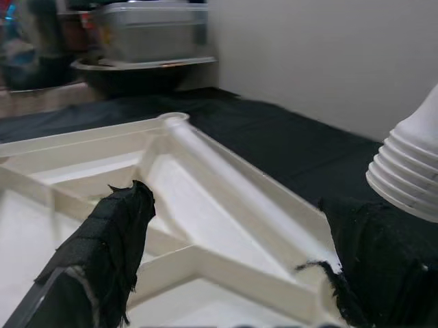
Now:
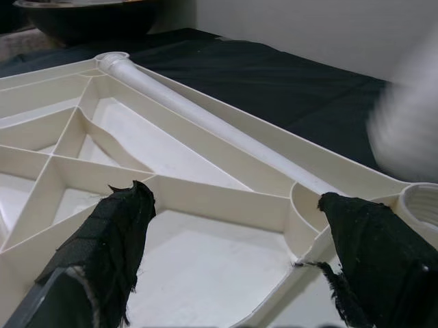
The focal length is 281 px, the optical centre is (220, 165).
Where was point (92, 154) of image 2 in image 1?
hidden
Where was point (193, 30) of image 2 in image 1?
[216, 89]
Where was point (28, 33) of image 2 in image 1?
[76, 86]
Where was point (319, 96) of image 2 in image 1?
[324, 155]
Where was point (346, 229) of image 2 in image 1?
on the gripper
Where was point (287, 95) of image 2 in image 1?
[296, 153]
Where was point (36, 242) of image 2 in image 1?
hidden
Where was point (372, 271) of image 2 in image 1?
on the gripper
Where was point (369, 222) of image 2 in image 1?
on the gripper
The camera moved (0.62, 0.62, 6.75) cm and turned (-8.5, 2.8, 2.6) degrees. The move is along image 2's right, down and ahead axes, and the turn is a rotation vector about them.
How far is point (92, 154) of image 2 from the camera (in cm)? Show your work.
In image 1: hidden, so can't triangulate
Estimated depth ≈ 27.9 cm
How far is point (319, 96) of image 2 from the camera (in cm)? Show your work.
In image 1: (324, 155)
Lens distortion: small
Corrected for the turn = (324, 155) rotated by (8.5, -2.8, -2.6) degrees = (309, 109)
Parallax in y = 109 - 96 = 13 px
Pixels from centre = 109 - 165 = -56 px
Depth = (focal length · move down - pixels from centre · move ahead) / parallax = (281 · 0.62 - (-56) · 6.75) / 13 = (174.22 - (-378)) / 13 = 552.22 / 13 = 42.5 cm
